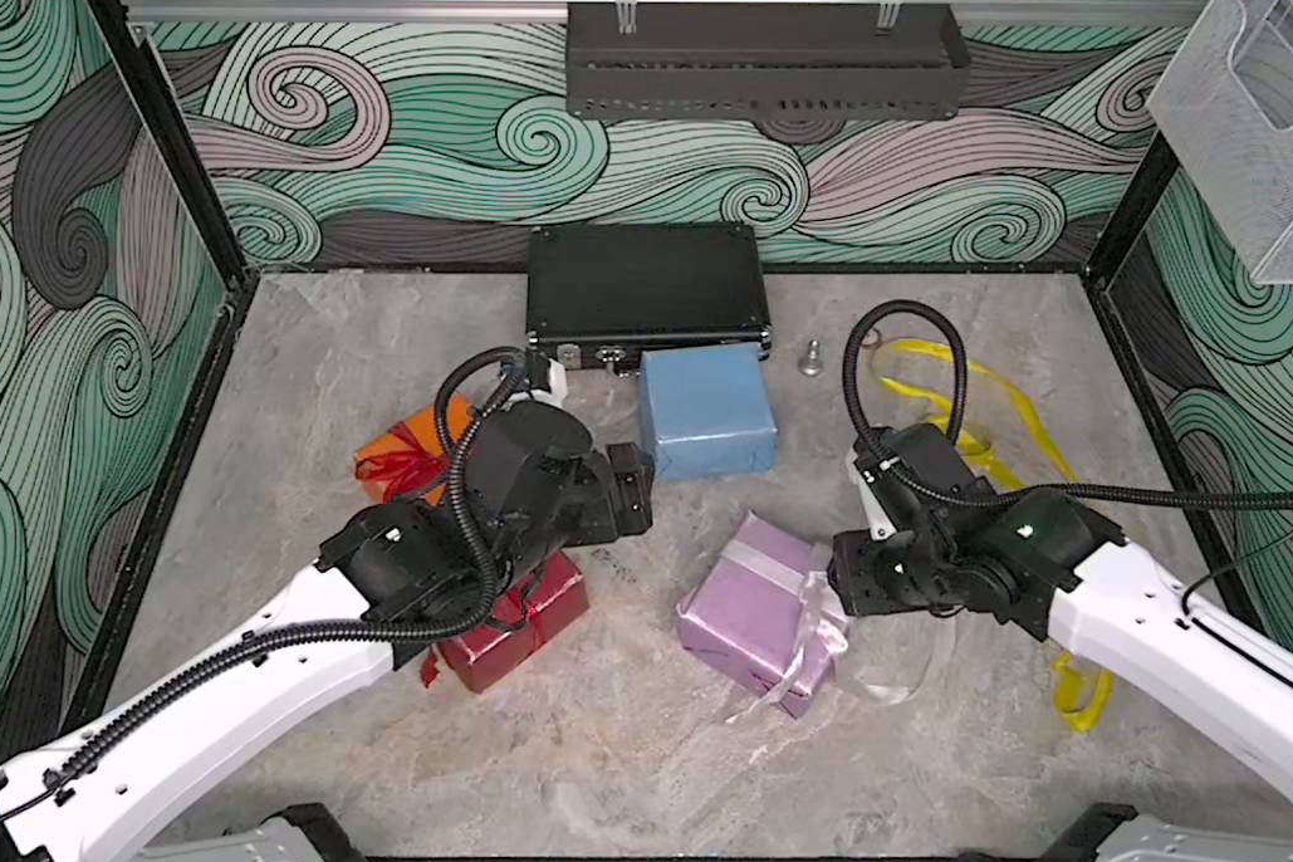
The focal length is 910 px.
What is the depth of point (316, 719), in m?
0.493
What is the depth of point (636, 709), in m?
0.862
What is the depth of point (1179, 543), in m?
0.978
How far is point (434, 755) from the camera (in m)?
0.837
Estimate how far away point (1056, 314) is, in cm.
119.3
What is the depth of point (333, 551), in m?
0.517
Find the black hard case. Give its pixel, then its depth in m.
(600, 293), 1.162 m
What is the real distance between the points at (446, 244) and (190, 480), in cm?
43.6
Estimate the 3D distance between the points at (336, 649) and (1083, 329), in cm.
103.5
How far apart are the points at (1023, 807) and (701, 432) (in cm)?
44.7
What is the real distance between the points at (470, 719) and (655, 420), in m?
0.349
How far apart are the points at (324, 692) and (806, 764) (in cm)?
51.8
